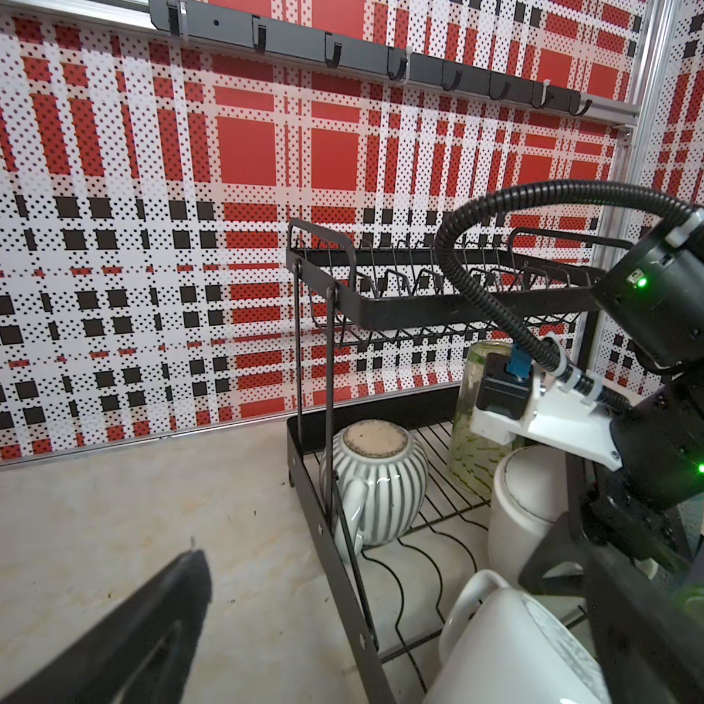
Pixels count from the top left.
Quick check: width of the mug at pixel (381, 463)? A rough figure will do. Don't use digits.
eight centimetres
